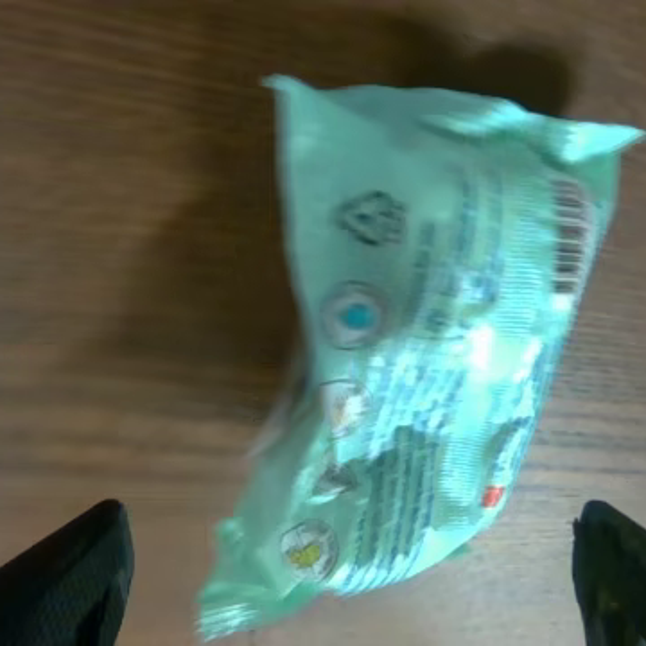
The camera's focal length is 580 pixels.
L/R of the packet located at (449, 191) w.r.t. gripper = right
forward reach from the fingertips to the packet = 33 millimetres
